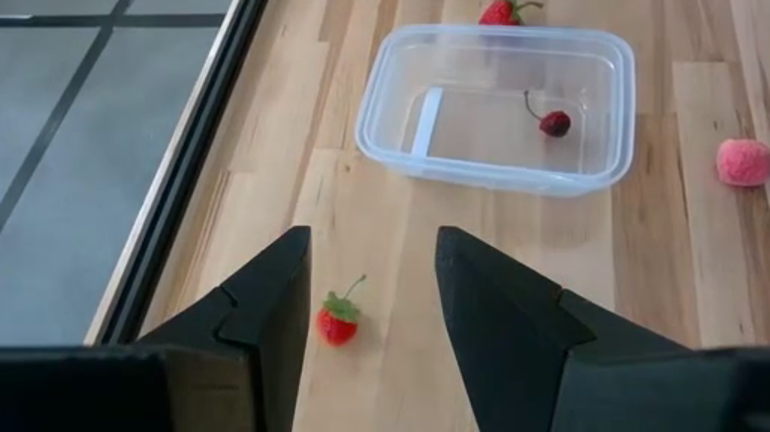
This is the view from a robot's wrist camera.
In which direction, rightward or leftward from the camera, would a sideways sweep of the tupperware bring it into contact with the strawberry located at (x=335, y=320)?
leftward
Supposing the image were spun a quarter turn twice, would the strawberry located at (x=335, y=320) lie to the right or left of the tupperware?
right
Reading the picture downward from its upper edge, which comes last, the strawberry located at (x=335, y=320) or the tupperware?
the strawberry
